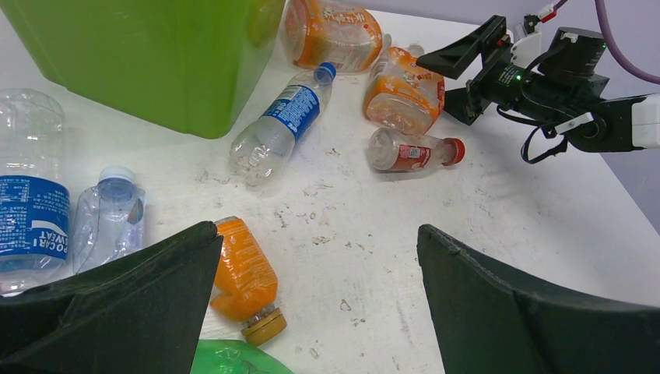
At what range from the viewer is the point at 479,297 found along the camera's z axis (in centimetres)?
8.7

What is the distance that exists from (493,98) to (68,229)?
542 millimetres

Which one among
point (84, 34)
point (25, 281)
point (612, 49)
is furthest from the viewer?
point (612, 49)

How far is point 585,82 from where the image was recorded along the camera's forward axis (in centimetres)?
39.4

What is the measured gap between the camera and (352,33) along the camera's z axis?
52.0 cm

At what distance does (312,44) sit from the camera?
1.615 feet

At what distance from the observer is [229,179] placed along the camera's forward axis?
0.404 meters

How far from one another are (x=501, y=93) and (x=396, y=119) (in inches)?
5.91

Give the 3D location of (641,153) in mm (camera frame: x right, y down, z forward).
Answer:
(616, -75, 654)

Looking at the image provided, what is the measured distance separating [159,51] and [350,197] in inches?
10.54

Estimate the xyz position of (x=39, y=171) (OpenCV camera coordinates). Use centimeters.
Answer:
(-25.7, -1.7, 29.6)

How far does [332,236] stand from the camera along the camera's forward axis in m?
0.408

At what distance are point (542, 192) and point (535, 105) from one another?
19.4 cm

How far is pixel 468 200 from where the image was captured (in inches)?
19.87

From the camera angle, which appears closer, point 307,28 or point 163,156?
point 163,156

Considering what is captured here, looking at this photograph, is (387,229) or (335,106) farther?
(335,106)

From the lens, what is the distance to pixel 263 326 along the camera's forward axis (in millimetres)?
302
